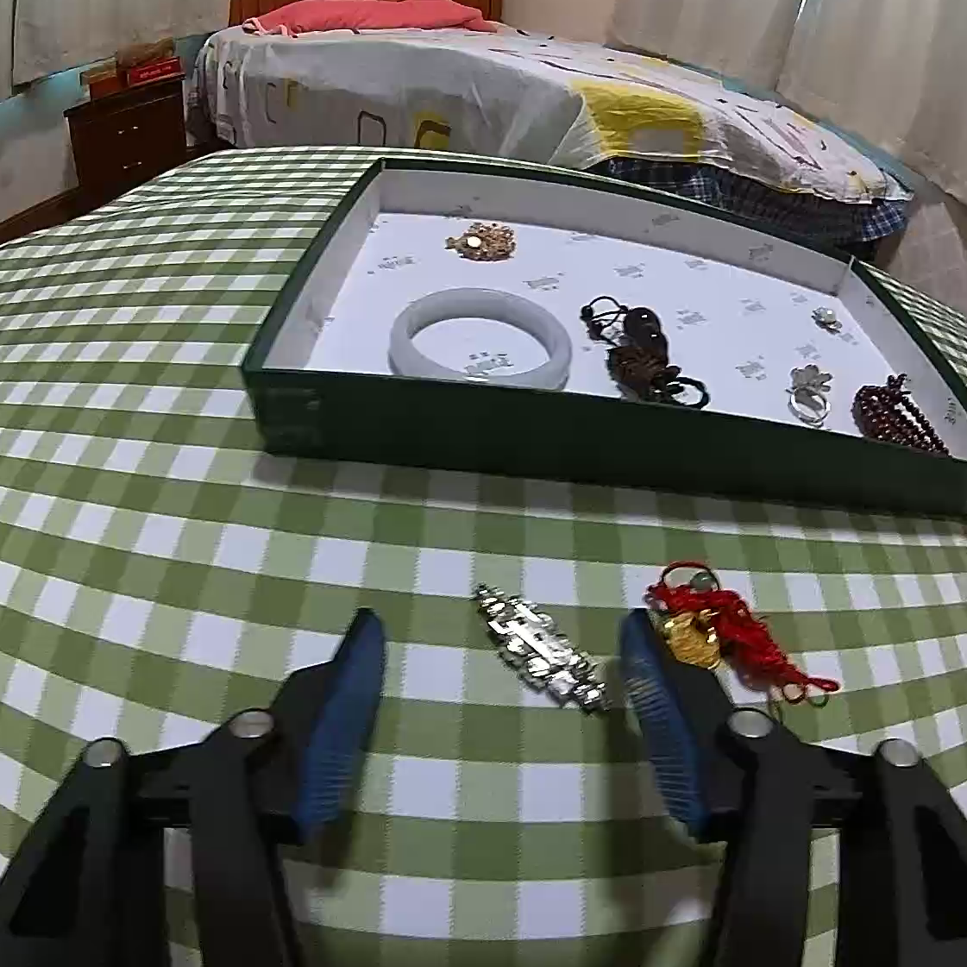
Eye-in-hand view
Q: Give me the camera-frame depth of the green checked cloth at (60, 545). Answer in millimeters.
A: 123 millimeters
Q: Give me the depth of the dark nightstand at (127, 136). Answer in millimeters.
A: 1212 millimeters
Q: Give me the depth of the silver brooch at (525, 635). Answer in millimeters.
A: 129 millimeters
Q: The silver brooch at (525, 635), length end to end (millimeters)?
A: 43 millimeters
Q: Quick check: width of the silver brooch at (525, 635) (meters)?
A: 0.014 meters
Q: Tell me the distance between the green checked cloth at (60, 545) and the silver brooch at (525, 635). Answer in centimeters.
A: 14.5 centimeters
